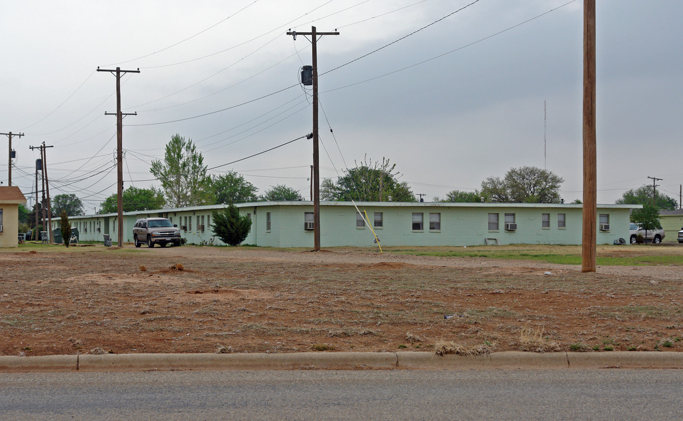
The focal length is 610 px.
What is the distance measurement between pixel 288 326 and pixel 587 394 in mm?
4332

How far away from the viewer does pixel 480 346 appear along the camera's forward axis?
24.7ft

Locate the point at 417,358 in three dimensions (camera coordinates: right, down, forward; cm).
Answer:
(90, 175, 722)

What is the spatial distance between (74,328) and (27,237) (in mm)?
73376

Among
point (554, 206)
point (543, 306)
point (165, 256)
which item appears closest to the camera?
point (543, 306)

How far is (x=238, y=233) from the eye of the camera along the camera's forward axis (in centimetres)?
3978

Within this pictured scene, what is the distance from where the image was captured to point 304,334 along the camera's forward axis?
8.38 meters

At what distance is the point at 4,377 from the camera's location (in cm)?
662

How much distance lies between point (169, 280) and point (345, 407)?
10671mm

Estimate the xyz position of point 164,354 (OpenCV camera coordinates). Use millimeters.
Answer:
(-2087, 1694, 7172)

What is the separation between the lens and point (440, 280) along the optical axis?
1516cm

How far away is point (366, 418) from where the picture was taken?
5.19 meters

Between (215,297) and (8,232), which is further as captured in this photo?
(8,232)

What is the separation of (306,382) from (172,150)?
230 ft

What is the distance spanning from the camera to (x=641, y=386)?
6355mm

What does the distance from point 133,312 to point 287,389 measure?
16.1ft

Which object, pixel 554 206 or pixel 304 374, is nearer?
pixel 304 374

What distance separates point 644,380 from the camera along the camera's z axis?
21.6 ft

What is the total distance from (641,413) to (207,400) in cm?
392

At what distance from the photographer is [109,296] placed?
12.1m

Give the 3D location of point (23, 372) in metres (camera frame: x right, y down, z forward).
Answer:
(-3.59, 1.82, 6.86)

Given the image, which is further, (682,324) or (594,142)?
(594,142)

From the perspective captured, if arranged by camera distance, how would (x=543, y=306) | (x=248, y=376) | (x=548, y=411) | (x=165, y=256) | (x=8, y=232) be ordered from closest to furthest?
1. (x=548, y=411)
2. (x=248, y=376)
3. (x=543, y=306)
4. (x=165, y=256)
5. (x=8, y=232)
